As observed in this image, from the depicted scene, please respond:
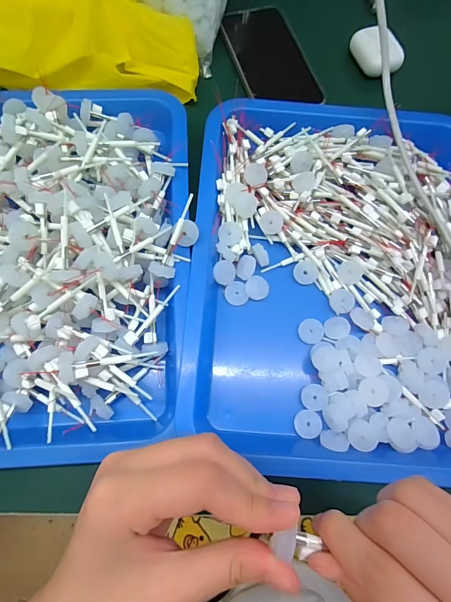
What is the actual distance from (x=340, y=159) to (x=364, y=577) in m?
0.316

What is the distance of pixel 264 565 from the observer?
13.7 cm

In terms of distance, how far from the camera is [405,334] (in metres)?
0.276

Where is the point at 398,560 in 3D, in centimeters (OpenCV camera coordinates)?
(6.4, 9.6, 12.4)

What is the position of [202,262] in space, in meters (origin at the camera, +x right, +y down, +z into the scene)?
(-0.019, -0.032, 0.274)

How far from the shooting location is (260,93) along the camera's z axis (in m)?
0.528

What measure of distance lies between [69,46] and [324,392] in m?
0.396

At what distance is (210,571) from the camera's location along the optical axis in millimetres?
139

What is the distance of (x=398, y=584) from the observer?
120 mm

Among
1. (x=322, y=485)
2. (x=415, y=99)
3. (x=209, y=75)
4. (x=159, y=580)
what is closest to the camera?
(x=159, y=580)

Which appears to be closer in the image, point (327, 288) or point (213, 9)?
point (327, 288)

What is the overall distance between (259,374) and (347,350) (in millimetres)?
76

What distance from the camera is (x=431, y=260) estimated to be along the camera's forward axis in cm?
28.8

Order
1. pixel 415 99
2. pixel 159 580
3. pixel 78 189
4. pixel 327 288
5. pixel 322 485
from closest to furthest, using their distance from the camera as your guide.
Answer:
pixel 159 580
pixel 322 485
pixel 78 189
pixel 327 288
pixel 415 99

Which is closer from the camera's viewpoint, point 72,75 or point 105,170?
point 105,170

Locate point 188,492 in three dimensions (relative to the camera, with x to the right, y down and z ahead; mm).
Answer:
(-15, 76, 133)

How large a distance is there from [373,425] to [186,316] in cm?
16.3

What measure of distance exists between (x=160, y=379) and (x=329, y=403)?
0.137m

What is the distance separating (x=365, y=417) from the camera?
0.834ft

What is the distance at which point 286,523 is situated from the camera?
0.136 meters

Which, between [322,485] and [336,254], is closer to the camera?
[322,485]

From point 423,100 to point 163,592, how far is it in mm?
629

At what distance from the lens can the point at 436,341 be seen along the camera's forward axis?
0.274m
